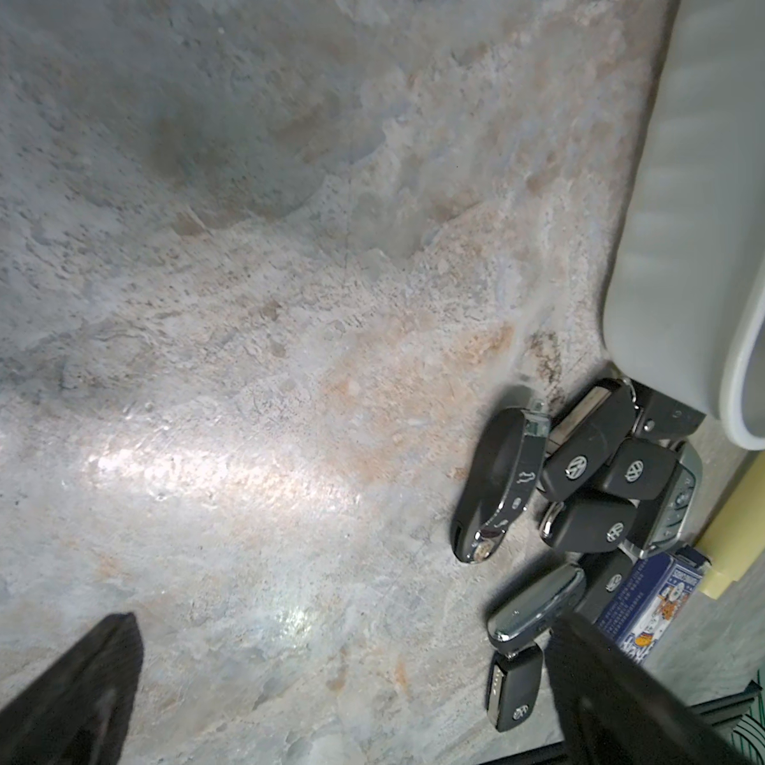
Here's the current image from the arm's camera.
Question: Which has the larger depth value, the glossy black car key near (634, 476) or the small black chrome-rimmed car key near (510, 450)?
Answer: The glossy black car key

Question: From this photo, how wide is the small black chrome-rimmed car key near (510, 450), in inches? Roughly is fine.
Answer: Approximately 1 in

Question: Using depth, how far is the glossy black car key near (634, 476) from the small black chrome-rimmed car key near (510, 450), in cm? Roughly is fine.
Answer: Approximately 10 cm

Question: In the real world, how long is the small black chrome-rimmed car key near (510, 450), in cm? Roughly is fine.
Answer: Approximately 8 cm

